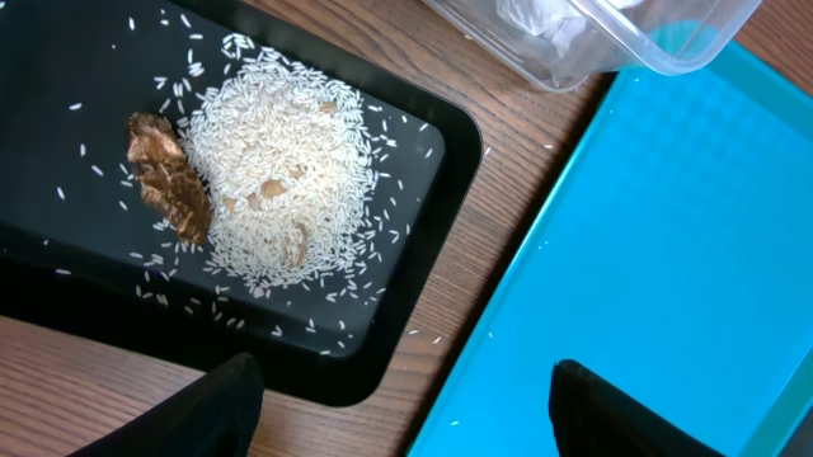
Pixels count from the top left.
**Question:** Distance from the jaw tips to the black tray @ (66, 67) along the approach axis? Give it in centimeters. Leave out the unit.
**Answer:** 16.0

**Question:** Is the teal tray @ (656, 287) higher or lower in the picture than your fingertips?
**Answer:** higher

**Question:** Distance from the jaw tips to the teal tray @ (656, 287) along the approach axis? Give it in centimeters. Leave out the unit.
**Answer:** 18.5

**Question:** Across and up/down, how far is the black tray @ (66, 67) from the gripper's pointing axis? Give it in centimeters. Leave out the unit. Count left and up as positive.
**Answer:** [18.0, 5.4]

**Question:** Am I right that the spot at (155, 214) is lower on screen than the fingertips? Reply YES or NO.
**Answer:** NO

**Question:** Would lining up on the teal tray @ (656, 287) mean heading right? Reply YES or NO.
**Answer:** YES

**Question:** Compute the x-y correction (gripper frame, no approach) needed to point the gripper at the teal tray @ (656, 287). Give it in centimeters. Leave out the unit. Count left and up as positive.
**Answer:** [-18.5, -10.1]

